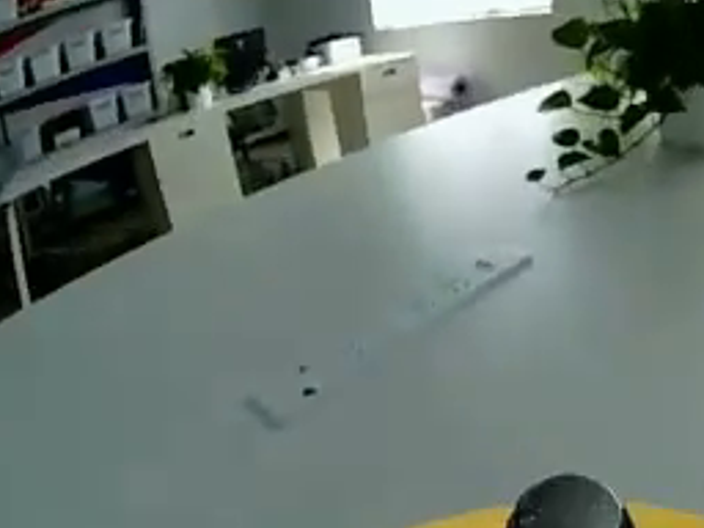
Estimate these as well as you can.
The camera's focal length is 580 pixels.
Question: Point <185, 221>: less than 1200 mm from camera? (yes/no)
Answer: No

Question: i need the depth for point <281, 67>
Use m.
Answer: ~3.700 m

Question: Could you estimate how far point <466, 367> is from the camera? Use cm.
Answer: ~42.4 cm

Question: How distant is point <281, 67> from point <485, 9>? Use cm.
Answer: ~135.9 cm

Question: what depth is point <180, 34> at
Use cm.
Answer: ~493.8 cm

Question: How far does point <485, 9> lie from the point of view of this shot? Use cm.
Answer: ~326.8 cm

